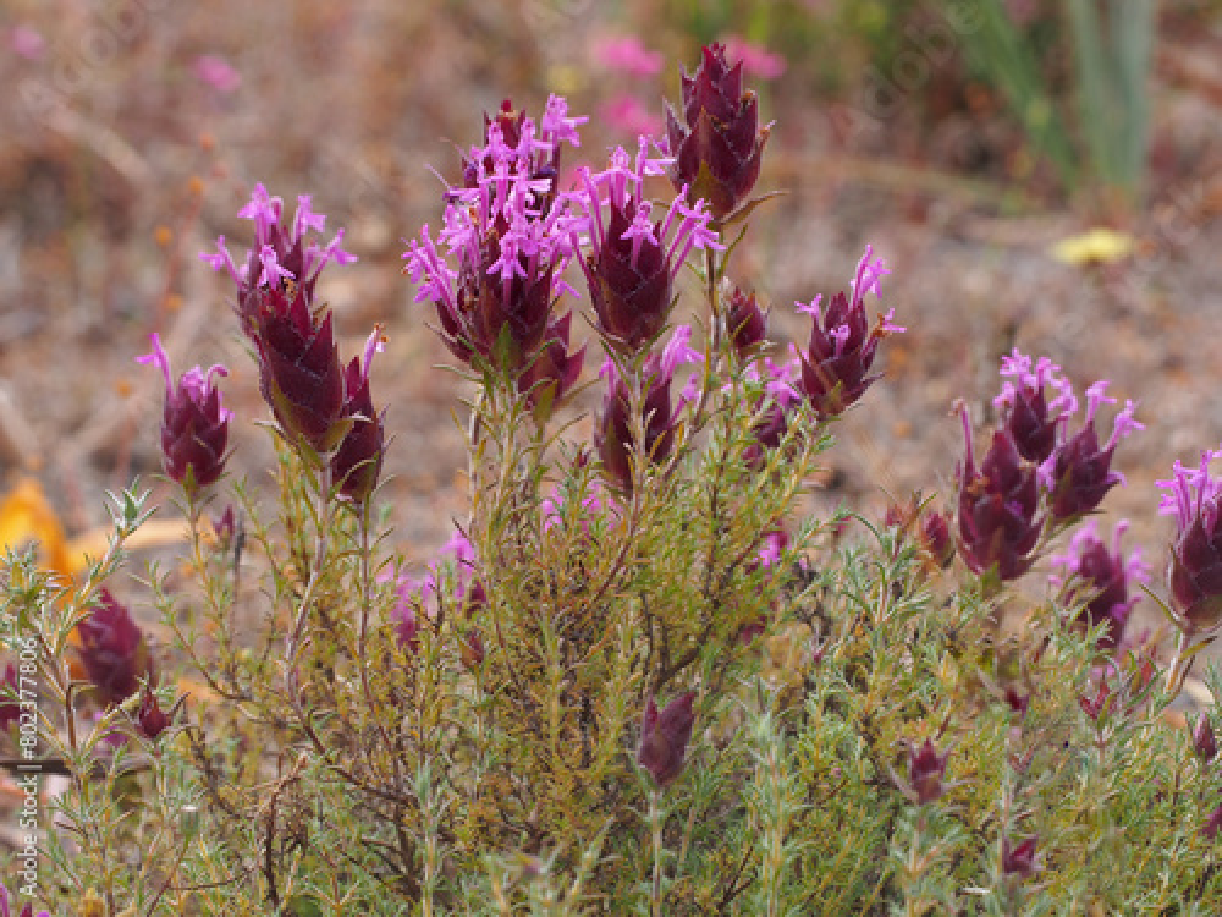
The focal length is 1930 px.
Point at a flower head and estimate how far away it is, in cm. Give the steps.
Position in the image: (499, 240)
Endpoints: (470, 360), (553, 96)
Apparent size = √((553 − 470)² + (360 − 96)²) = 277 px
Actual size ≈ 3.2 cm
Depth = focal length × actual size ÷ apparent size = 1930 × 3.2 ÷ 277 = 22.3 cm
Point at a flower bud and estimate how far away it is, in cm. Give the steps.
Position in the image: (717, 135)
Endpoints: (712, 45), (719, 218)
Apparent size = √((719 − 712)² + (218 − 45)²) = 173 px
Actual size ≈ 2.1 cm
Depth = focal length × actual size ÷ apparent size = 1930 × 2.1 ÷ 173 = 23.4 cm
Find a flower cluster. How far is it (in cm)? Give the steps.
Position in the image: (304, 341)
Endpoints: (255, 187), (358, 500)
Apparent size = √((358 − 255)² + (500 − 187)²) = 330 px
Actual size ≈ 3.7 cm
Depth = focal length × actual size ÷ apparent size = 1930 × 3.7 ÷ 330 = 21.6 cm
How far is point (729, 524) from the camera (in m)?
0.247
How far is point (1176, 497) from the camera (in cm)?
25.0
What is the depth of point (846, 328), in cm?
23.7
